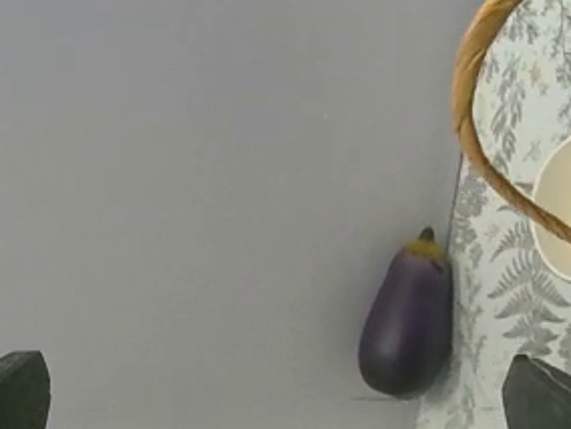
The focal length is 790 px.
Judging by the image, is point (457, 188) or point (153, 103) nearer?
point (153, 103)

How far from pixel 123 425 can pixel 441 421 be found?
0.280m

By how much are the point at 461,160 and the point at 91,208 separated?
0.326 meters

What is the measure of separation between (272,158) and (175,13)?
13.9 centimetres

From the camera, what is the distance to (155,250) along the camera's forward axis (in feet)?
2.103

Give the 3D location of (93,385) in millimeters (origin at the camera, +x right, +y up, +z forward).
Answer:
(-157, -140, 636)

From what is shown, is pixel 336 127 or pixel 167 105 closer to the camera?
pixel 167 105

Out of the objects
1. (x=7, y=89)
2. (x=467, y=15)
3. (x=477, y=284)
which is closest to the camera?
(x=7, y=89)

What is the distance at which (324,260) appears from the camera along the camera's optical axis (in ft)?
2.300

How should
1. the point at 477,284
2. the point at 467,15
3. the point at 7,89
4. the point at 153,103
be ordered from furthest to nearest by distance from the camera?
1. the point at 467,15
2. the point at 477,284
3. the point at 153,103
4. the point at 7,89

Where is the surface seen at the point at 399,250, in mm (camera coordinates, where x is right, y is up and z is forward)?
(105, -34, 726)

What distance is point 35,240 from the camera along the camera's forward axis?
1.980 feet

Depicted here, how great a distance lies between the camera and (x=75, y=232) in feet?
2.017

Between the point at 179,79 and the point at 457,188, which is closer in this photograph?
the point at 179,79

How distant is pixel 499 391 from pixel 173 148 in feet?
1.078

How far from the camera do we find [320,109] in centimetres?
68.0

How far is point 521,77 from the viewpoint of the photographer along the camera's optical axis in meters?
0.647

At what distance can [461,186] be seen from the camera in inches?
27.79

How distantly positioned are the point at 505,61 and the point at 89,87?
33.9cm

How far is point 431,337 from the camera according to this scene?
2.194 ft

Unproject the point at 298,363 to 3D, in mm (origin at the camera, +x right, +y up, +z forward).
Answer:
(12, -135, 705)

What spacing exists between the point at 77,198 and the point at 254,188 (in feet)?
0.477

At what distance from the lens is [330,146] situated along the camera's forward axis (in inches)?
27.08
